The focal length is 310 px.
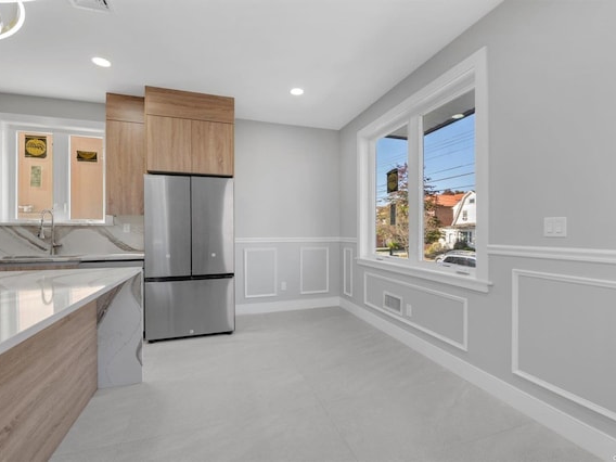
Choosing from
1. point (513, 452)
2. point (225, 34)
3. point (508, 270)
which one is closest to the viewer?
point (513, 452)

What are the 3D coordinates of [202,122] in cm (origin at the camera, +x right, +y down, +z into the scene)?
(-116, -120, 336)

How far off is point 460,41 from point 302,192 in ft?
8.41

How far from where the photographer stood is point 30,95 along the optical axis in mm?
3451

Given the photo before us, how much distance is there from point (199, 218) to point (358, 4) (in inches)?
93.4

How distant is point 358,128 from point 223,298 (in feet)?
8.81

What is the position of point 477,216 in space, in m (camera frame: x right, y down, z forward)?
(1.22, -0.11, 2.23)

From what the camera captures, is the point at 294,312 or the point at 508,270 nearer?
the point at 508,270

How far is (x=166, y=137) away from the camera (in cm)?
323

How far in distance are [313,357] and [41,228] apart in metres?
3.27

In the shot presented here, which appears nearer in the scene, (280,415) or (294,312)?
(280,415)

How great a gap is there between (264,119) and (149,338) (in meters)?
2.98

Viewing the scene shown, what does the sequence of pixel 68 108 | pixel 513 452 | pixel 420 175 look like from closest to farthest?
pixel 513 452 < pixel 420 175 < pixel 68 108

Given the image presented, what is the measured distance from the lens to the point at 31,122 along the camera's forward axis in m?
3.45

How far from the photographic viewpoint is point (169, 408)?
194cm

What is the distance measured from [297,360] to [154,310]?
5.21 ft

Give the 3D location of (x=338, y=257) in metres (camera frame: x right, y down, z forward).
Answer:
(0.46, 0.39, 4.58)

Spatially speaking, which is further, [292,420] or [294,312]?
[294,312]

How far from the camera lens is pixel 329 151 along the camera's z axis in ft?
14.9

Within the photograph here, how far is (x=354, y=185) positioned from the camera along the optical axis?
13.6 feet

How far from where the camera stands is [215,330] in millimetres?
3319

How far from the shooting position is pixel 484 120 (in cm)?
216

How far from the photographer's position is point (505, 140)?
2028 mm
